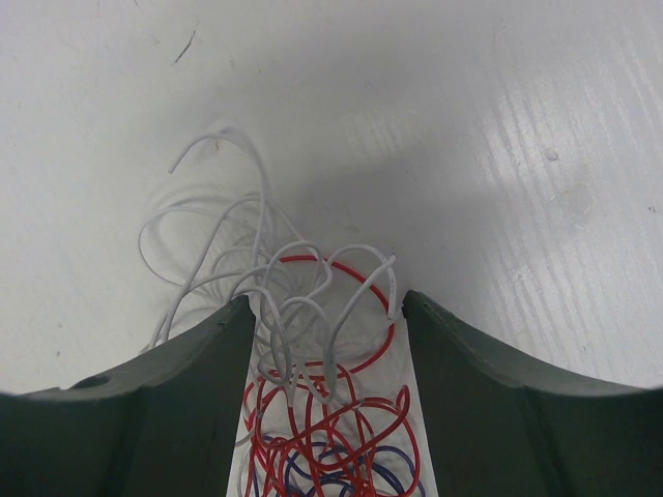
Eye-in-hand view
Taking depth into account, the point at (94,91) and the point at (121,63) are 17 millimeters apart.
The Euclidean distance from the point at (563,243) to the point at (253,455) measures 153 millimeters.
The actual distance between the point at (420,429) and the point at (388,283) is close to 65 millimeters.
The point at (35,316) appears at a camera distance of 201 millimeters.
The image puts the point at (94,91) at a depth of 163 millimeters.
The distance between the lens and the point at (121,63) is 157 millimeters.
